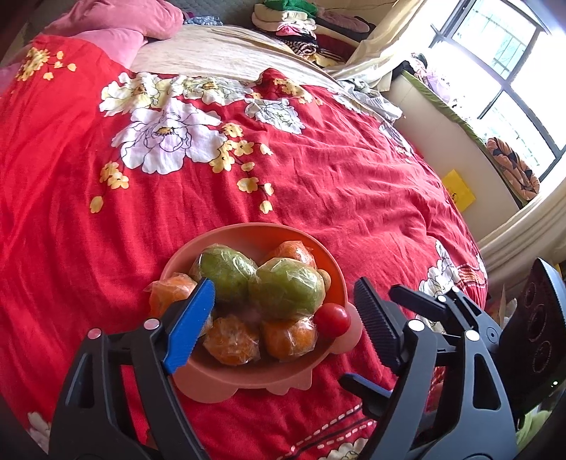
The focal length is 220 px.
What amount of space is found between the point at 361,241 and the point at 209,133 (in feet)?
0.752

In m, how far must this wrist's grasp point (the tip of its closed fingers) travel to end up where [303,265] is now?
0.021

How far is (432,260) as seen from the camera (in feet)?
0.859

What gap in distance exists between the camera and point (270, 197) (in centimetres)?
23.2

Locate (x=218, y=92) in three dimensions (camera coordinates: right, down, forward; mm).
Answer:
(-118, -246, 334)

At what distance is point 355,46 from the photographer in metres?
1.223

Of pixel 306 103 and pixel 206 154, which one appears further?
pixel 306 103

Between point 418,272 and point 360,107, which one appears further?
point 360,107

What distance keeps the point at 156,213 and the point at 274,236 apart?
11.0 centimetres

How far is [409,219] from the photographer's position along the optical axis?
31.2 cm

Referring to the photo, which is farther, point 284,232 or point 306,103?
point 306,103

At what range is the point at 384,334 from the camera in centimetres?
7.3

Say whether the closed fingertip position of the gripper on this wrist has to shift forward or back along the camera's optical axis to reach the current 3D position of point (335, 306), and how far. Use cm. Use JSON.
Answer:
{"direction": "forward", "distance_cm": 2.6}

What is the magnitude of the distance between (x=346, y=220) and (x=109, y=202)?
0.256 m

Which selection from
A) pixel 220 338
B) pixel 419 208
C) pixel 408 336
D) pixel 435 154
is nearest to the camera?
pixel 408 336

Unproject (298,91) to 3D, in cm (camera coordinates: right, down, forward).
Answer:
(3.2, -27.8, 38.5)

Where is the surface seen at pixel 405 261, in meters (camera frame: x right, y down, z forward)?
(0.154, 0.043, 0.242)

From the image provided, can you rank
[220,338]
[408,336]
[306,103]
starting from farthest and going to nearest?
1. [306,103]
2. [220,338]
3. [408,336]

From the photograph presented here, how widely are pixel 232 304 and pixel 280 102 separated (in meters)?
0.335

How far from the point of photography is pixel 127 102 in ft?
0.781

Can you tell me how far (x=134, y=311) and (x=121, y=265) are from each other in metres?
0.038

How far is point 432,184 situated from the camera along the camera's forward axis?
416mm

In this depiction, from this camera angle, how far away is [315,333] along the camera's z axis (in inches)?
5.72

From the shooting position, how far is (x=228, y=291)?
0.479 feet

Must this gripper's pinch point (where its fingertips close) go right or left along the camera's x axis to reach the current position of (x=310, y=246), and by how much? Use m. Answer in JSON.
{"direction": "right", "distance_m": 0.026}

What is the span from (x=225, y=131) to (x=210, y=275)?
0.192 m

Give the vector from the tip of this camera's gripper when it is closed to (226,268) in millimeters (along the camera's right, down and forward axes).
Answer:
(-40, -5, 18)
